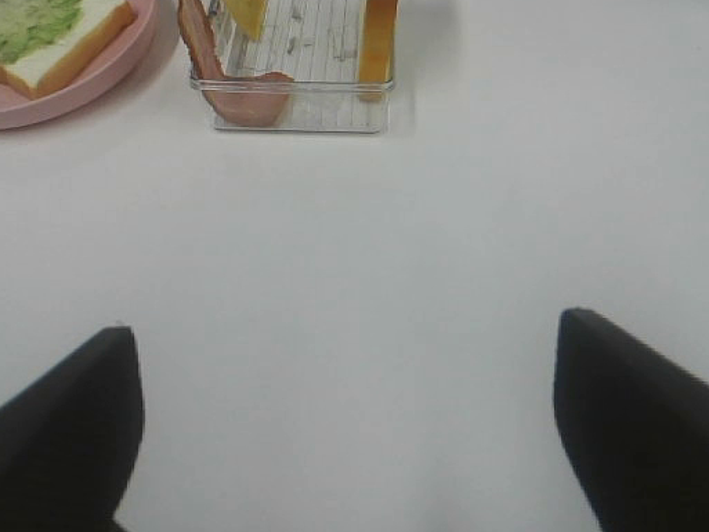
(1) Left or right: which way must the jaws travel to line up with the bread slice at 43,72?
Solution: That's left.
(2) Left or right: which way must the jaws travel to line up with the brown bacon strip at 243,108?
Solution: That's left.
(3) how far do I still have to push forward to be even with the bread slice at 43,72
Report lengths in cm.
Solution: Close to 37.7 cm.
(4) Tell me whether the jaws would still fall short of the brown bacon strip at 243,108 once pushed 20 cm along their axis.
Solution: yes
